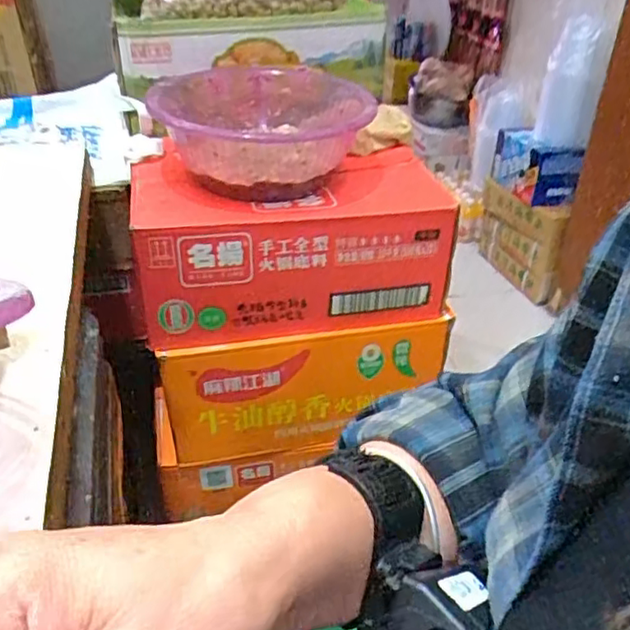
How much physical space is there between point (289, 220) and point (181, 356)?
245 millimetres

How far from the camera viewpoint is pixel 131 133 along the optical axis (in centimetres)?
106.1

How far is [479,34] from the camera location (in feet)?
7.277

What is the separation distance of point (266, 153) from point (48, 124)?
48.8 centimetres

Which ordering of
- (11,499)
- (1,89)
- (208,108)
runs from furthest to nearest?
1. (1,89)
2. (208,108)
3. (11,499)

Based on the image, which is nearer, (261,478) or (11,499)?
(11,499)

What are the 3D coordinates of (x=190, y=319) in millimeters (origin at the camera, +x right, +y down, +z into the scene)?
(-168, 6, 866)

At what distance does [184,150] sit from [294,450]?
485 mm

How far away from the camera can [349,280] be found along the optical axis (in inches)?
34.53

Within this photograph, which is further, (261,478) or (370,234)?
(261,478)

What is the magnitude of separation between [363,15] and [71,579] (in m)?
1.052

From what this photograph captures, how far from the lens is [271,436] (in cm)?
99.5

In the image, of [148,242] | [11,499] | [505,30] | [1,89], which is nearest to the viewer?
[11,499]

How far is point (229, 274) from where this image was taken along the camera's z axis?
839 mm

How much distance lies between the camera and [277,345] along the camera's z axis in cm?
91.4

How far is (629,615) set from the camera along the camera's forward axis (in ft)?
0.607

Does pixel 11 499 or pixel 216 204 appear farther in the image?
pixel 216 204

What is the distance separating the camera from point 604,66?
1782mm

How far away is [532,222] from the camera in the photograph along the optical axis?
1.977 metres

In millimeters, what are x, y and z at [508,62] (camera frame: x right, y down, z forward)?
(644, -838, 2130)

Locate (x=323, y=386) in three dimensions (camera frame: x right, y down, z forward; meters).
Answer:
(0.013, 0.107, 0.966)

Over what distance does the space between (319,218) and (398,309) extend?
7.55 inches

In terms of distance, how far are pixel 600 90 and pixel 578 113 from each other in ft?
0.257
